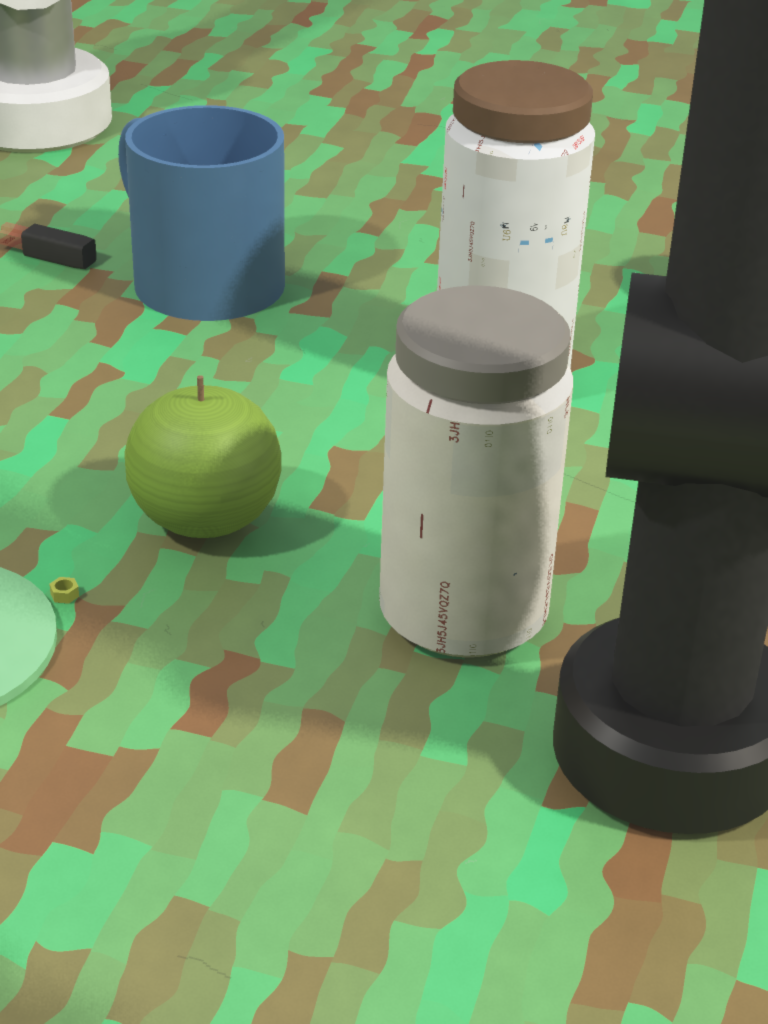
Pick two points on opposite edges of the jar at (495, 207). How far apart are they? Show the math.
Real span ≈ 6.1 cm
Edges: (442, 202), (585, 217)
Apparent span = √((585 - 442)² + (217 - 202)²) = 144 px
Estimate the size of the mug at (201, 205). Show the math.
Real span ≈ 10.9 cm
Edges: (200, 105), (203, 320)
Apparent span = √((203 - 200)² + (320 - 105)²) = 215 px
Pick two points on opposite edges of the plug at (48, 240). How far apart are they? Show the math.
Real span ≈ 1.7 cm
Edges: (44, 260), (52, 228)
Apparent span = √((52 - 44)² + (260 - 228)²) = 33 px
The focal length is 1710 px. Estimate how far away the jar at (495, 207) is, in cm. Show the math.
Depth = focal length × real span / apparent span = 1710 × 6.1 / 144 = 72.4 cm
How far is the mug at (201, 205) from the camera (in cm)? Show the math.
Depth = focal length × real span / apparent span = 1710 × 10.9 / 215 = 86.7 cm
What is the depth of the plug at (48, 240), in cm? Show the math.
Depth = focal length × real span / apparent span = 1710 × 1.7 / 33 = 88.1 cm
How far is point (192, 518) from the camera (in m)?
0.654
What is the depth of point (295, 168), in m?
0.976
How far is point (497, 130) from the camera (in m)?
0.695
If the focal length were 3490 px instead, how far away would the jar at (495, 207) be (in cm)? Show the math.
Depth = focal length × real span / apparent span = 3490 × 6.1 / 144 = 147.8 cm
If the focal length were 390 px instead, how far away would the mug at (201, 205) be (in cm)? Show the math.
Depth = focal length × real span / apparent span = 390 × 10.9 / 215 = 19.8 cm
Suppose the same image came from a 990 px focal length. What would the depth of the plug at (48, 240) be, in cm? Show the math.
Depth = focal length × real span / apparent span = 990 × 1.7 / 33 = 51.0 cm
